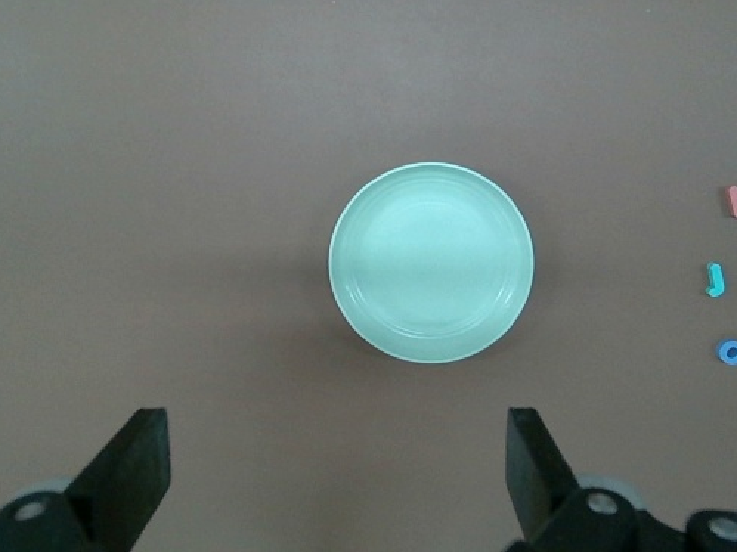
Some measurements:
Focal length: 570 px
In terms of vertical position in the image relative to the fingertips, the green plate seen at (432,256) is further up.
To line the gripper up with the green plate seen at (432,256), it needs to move 66mm right.
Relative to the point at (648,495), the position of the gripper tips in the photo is higher.
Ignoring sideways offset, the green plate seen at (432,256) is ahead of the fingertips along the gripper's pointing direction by 407mm.
